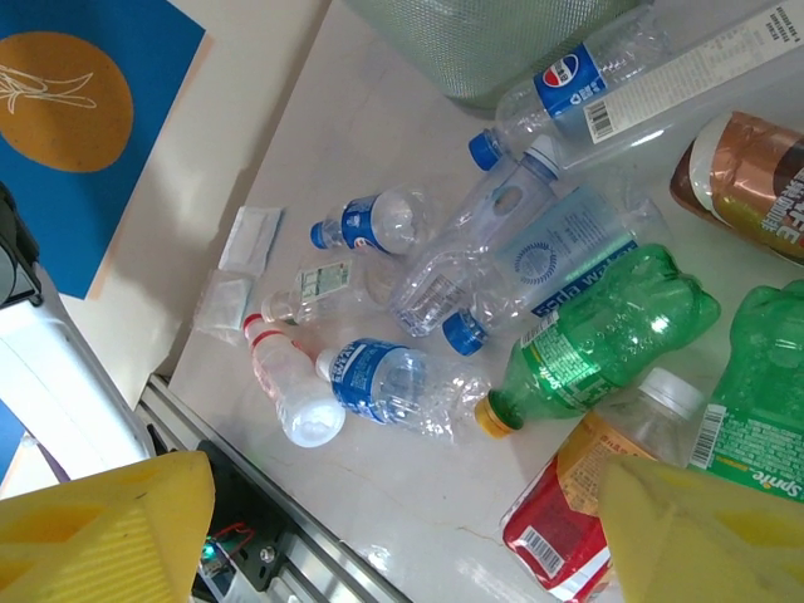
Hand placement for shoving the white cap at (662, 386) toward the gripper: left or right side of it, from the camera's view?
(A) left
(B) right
(B) right
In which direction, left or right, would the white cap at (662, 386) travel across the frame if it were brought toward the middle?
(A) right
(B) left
(B) left
